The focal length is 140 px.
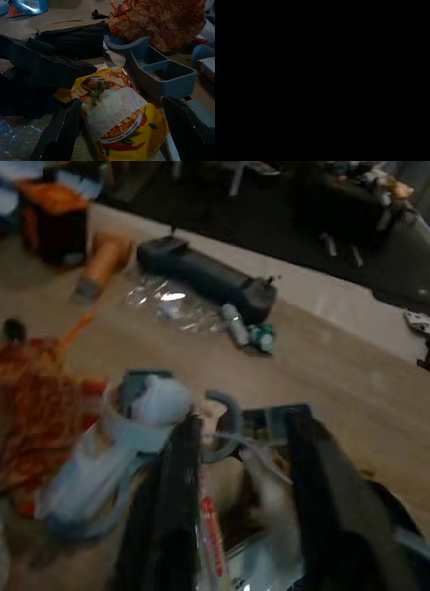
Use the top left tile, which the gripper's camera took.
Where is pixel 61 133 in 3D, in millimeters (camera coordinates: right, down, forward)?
(-23, 26, 66)

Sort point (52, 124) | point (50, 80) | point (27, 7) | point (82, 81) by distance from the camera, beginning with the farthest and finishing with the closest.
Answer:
point (27, 7), point (82, 81), point (50, 80), point (52, 124)

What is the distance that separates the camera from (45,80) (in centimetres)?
11.4

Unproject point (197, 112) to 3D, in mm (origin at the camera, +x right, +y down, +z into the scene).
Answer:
(85, 31, 130)

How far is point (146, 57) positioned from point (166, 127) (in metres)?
0.116

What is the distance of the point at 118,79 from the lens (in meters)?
0.135

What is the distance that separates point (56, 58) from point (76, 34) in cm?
8.1

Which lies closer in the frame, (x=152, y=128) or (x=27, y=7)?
(x=152, y=128)

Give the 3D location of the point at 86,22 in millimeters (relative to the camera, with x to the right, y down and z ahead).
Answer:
(-40, -103, 243)

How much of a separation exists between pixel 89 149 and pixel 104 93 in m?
0.063

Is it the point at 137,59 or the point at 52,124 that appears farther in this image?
the point at 137,59

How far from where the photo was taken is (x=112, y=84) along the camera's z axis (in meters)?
0.131

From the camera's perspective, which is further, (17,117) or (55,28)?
(55,28)

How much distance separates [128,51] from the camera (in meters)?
0.194

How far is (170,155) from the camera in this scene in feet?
0.414

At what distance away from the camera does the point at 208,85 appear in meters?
0.175

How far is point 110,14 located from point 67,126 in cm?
24.0

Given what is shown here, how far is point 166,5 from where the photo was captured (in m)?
0.197

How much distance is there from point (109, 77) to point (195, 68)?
0.137 metres

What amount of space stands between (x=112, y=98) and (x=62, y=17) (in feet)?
0.886

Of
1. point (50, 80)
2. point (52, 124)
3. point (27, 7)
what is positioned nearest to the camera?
point (52, 124)

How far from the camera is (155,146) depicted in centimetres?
11.3

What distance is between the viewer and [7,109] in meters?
0.126
